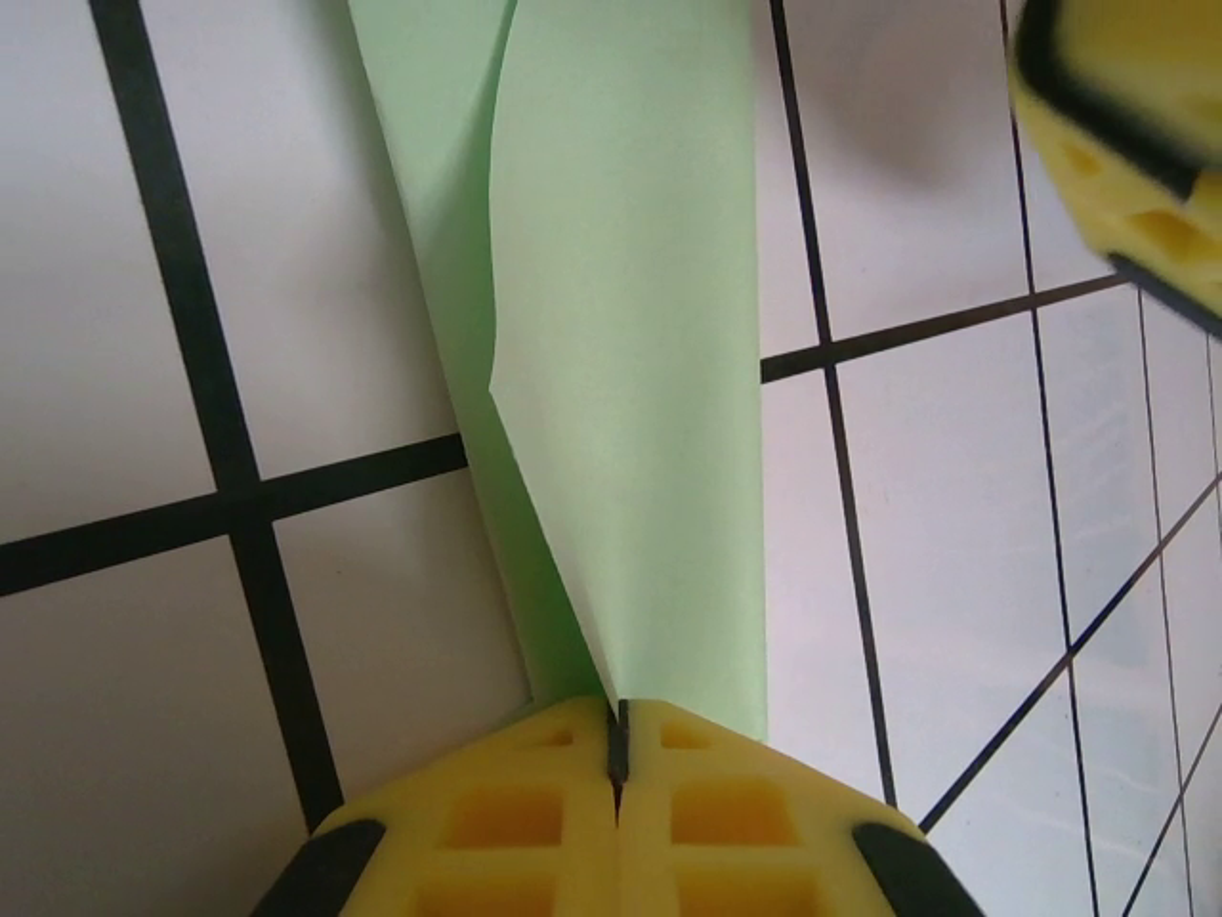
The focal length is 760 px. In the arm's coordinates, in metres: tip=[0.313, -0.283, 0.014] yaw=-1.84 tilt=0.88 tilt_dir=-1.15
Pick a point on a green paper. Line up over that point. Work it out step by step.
Green paper: pixel (569, 138)
Spot straight below the gripper: (591, 729)
Error right in the picture ≈ -0.010 m
Error up in the picture ≈ 0.072 m
Picture right, in the arm's axes = (cos(yaw), sin(yaw)) = (cos(-1.84), sin(-1.84)) = (-0.266, -0.964)
Picture up, in the arm's axes = (-sin(yaw), cos(yaw)) = (0.964, -0.266)
Move = error right × picture right + error up × picture up = -0.010 × (-0.266, -0.964) + 0.072 × (0.964, -0.266) = (0.072, -0.010) m
New position = tip + move = (0.313, -0.283) + (0.072, -0.010) = (0.385, -0.293) m
Distance to move = √(0.072² + (-0.010)²) = 0.073 m
Lined up before the move (within 0.02 m)? 0.073 ≥ 0.02, so no
